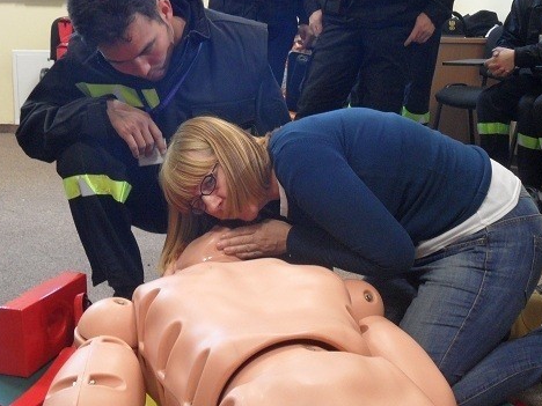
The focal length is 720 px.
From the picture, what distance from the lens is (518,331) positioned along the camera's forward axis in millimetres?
1645

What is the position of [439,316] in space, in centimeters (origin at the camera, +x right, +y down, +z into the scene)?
(33, 23, 142)

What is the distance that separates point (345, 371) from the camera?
0.81 m

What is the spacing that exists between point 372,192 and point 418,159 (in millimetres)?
136

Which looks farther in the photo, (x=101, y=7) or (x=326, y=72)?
(x=326, y=72)

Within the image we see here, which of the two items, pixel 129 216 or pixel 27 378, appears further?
pixel 129 216

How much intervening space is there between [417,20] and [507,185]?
1.07 meters

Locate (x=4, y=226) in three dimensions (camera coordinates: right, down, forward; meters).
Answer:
(-1.08, 0.09, 2.94)

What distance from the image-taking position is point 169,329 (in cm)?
99

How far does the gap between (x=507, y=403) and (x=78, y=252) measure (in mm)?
1691

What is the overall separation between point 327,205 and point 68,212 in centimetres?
208

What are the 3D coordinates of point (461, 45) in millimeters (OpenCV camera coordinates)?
(1101, -911, 4088)

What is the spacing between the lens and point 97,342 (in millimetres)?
1073

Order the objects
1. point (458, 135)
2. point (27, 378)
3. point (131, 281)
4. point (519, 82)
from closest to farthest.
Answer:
1. point (27, 378)
2. point (131, 281)
3. point (519, 82)
4. point (458, 135)

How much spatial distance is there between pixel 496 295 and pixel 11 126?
450 cm

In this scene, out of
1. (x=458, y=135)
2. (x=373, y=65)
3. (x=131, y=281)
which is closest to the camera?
(x=131, y=281)

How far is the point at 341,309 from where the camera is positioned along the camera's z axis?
1004 mm

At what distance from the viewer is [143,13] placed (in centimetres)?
158

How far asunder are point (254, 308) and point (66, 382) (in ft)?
0.90

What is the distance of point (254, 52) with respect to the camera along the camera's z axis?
188cm

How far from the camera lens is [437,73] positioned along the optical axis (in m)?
4.18

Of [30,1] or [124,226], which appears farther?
[30,1]

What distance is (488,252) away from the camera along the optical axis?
4.73 ft
